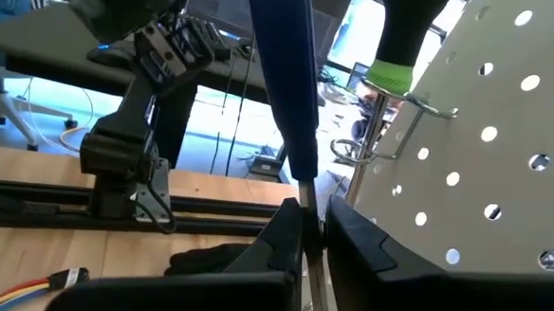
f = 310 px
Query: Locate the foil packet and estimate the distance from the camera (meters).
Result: not in this picture
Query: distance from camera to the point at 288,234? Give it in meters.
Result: 0.075 m
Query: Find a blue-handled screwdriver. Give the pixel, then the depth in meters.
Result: 285,73, 0.069 m
